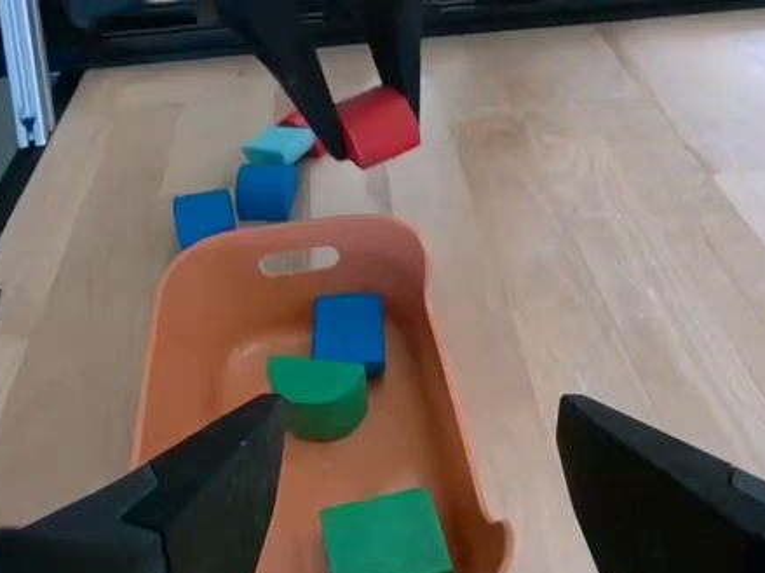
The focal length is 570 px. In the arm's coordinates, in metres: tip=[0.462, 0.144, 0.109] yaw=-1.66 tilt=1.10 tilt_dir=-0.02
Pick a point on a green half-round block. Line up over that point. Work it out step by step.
Green half-round block: pixel (319, 385)
Going straight down, the gripper lands at: (440, 564)
Error right in the picture: about -0.041 m
Error up in the picture: about 0.067 m
Picture right, in the arm's axes = (cos(yaw), sin(yaw)) = (cos(-1.66), sin(-1.66)) = (-0.089, -0.996)
Picture up, in the arm's axes = (-sin(yaw), cos(yaw)) = (0.996, -0.089)
Move = error right * picture right + error up * picture up = -0.041 * (-0.089, -0.996) + 0.067 * (0.996, -0.089) = (0.070, 0.035) m
New position = tip + move = (0.462, 0.144) + (0.070, 0.035) = (0.532, 0.179) m
Length of the move = sqrt(0.070^2 + 0.035^2) = 0.078 m
Lined up to begin with (within 0.02 m)? 0.078 >= 0.02, so no
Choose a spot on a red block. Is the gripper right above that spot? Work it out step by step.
Red block: pixel (377, 115)
Going straight down, the gripper lands at: (440, 564)
Error right in the picture: about -0.012 m
Error up in the picture: about 0.155 m
Picture right, in the arm's axes = (cos(yaw), sin(yaw)) = (cos(-1.66), sin(-1.66)) = (-0.089, -0.996)
Picture up, in the arm's axes = (-sin(yaw), cos(yaw)) = (0.996, -0.089)
Move = error right * picture right + error up * picture up = -0.012 * (-0.089, -0.996) + 0.155 * (0.996, -0.089) = (0.155, -0.002) m
New position = tip + move = (0.462, 0.144) + (0.155, -0.002) = (0.617, 0.142) m
Length of the move = sqrt(0.155^2 + (-0.002)^2) = 0.155 m
Lined up (within 0.02 m)? 0.155 >= 0.02, so no
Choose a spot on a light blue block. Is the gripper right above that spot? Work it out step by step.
Light blue block: pixel (284, 141)
Going straight down, the gripper lands at: (440, 564)
Error right in the picture: about -0.074 m
Error up in the picture: about 0.243 m
Picture right, in the arm's axes = (cos(yaw), sin(yaw)) = (cos(-1.66), sin(-1.66)) = (-0.089, -0.996)
Picture up, in the arm's axes = (-sin(yaw), cos(yaw)) = (0.996, -0.089)
Move = error right * picture right + error up * picture up = -0.074 * (-0.089, -0.996) + 0.243 * (0.996, -0.089) = (0.249, 0.052) m
New position = tip + move = (0.462, 0.144) + (0.249, 0.052) = (0.711, 0.196) m
Length of the move = sqrt(0.249^2 + 0.052^2) = 0.254 m
Lined up (within 0.02 m)? 0.254 >= 0.02, so no
